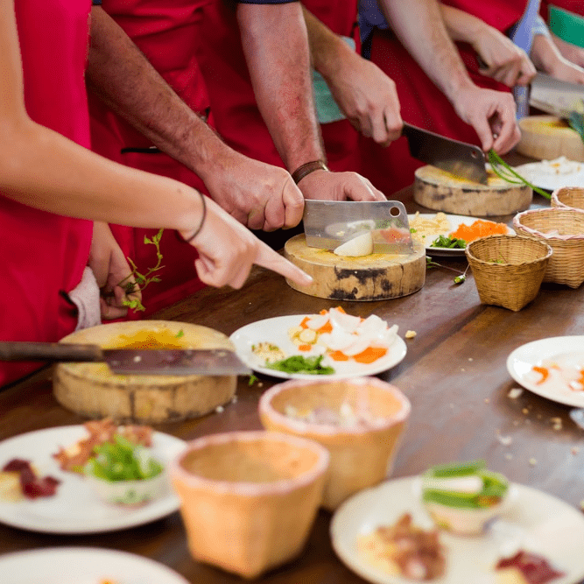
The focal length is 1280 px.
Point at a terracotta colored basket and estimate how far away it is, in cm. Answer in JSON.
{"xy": [249, 498], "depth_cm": 120.2}
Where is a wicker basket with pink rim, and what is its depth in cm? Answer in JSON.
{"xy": [342, 426], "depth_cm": 136.8}
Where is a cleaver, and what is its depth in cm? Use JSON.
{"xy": [357, 223], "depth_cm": 200.7}
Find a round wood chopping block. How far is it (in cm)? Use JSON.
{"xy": [143, 389], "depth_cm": 149.3}
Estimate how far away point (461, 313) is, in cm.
189.0
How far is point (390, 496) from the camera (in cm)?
133.1
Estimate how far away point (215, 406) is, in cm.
155.3
